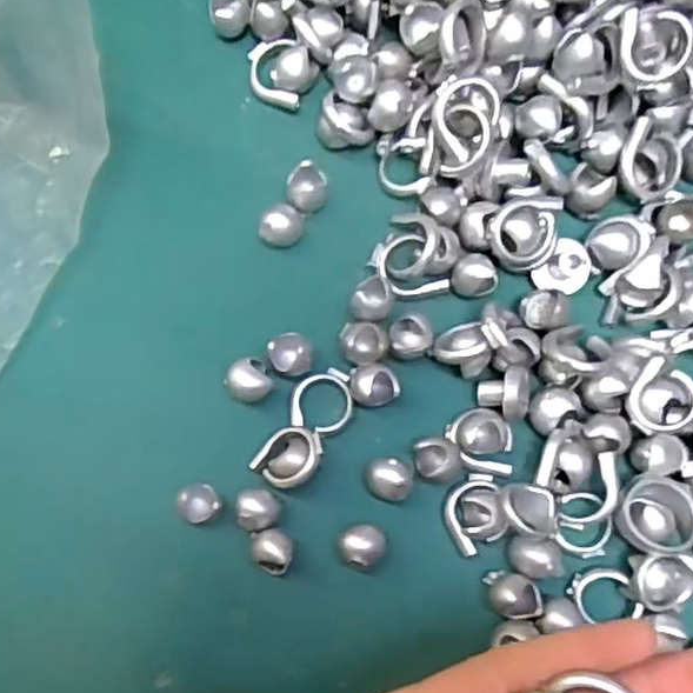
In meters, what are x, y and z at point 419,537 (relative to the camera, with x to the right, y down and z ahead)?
(0.026, 0.071, 0.280)

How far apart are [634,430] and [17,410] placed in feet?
0.73

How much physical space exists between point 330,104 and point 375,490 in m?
0.14

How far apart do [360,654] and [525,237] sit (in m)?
0.16

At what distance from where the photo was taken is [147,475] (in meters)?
0.27

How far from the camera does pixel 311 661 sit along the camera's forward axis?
26.3 cm

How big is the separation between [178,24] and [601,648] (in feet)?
0.92

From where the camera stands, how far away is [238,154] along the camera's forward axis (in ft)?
1.03

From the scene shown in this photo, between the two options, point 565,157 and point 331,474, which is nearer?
point 331,474

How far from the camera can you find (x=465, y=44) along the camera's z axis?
30.1 cm

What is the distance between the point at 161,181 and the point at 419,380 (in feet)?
0.42

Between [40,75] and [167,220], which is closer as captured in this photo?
[40,75]

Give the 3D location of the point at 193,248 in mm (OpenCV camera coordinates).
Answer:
(-61, -37, 299)

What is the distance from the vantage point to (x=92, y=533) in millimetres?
263

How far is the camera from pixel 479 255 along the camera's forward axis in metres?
0.30

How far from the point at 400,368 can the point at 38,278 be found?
139mm

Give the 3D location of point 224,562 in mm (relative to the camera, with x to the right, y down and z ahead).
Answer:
(-44, 79, 265)

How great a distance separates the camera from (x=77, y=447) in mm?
267

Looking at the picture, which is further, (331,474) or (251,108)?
(251,108)

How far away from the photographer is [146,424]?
0.893 ft

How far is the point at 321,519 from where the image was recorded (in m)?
0.28
